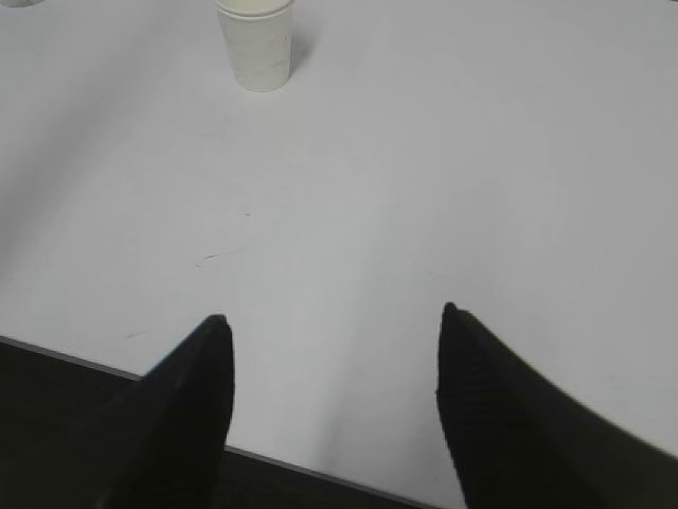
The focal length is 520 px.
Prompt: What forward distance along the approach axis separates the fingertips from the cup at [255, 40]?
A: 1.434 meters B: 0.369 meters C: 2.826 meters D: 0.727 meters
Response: B

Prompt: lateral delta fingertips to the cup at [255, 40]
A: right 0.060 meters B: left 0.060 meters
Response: B

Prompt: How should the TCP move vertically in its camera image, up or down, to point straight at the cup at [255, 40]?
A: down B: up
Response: B

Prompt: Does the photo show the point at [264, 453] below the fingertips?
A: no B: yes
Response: B

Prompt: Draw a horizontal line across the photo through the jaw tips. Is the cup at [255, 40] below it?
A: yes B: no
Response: B

